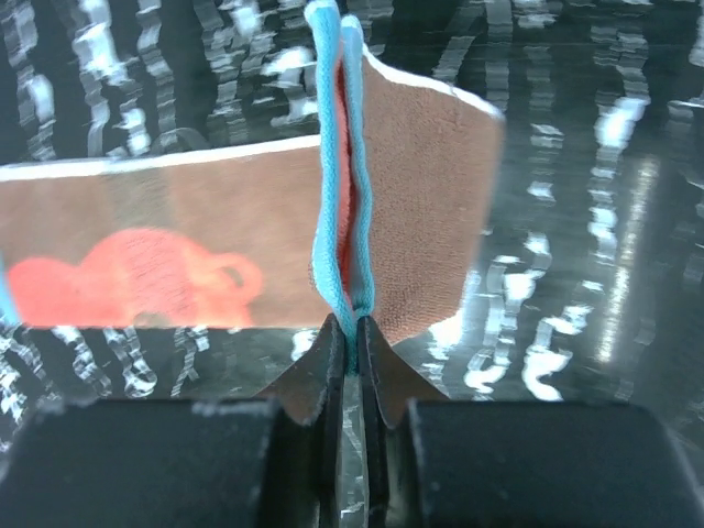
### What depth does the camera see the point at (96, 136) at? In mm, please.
Looks like 296 mm.

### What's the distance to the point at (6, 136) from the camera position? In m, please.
Looks like 0.308 m.

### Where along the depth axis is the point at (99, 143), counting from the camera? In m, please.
The point at (99, 143) sits about 0.298 m away.

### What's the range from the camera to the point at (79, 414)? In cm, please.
The camera is 3.4 cm from the point at (79, 414).

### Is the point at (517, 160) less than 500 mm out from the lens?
yes

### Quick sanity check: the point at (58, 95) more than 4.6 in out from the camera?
yes

